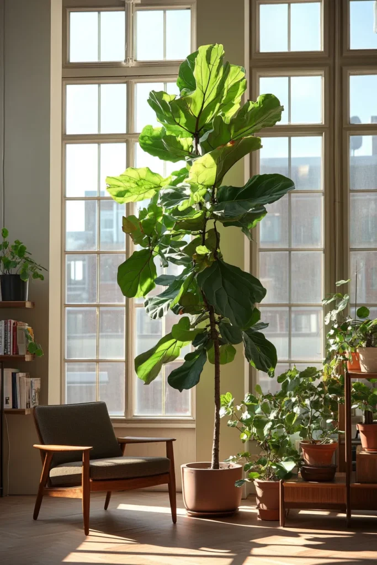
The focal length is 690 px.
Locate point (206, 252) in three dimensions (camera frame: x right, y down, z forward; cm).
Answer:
(11, -18, 429)

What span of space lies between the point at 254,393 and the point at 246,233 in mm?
1572

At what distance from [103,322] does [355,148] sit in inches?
98.9

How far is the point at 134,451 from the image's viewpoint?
5625 mm

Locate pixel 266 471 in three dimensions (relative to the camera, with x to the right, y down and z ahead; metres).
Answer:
(0.52, 1.28, 4.66)

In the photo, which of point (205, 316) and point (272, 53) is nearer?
point (205, 316)

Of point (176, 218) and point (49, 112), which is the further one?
point (49, 112)

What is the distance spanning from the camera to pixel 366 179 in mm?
5500

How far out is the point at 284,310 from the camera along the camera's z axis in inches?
217

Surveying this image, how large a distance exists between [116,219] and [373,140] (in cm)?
221

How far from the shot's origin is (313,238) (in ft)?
18.1

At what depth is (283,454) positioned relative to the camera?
15.3 ft

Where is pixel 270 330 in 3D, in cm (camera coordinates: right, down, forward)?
(65, 38, 551)

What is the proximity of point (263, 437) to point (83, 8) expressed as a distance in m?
3.95

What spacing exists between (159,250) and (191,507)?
67.7 inches

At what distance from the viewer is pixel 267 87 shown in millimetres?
5660

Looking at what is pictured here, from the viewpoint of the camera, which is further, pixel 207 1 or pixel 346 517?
pixel 207 1

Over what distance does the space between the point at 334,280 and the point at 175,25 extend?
101 inches

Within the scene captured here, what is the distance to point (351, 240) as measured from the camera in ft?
18.0

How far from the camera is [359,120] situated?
5.55 meters

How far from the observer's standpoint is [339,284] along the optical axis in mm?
5219
